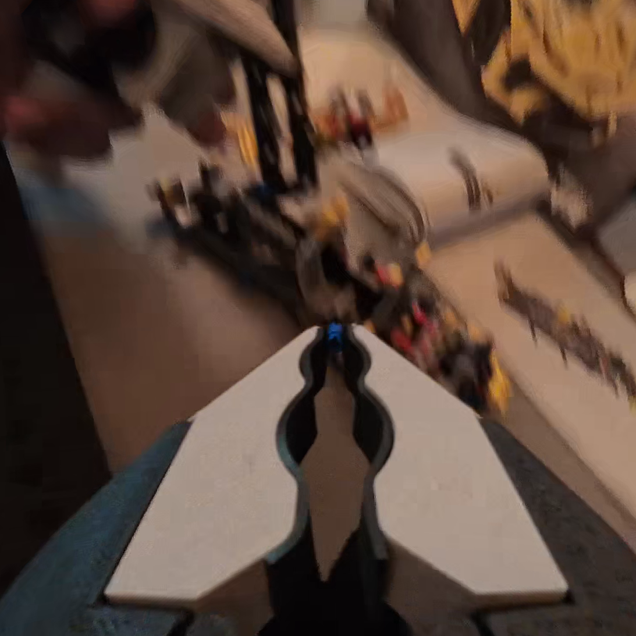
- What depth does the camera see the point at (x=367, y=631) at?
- approximately 202 mm
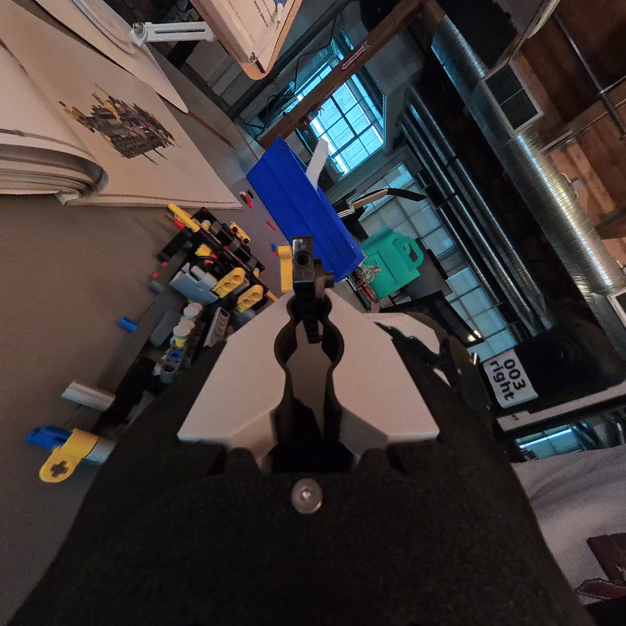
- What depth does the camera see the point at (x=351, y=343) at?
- approximately 94 mm
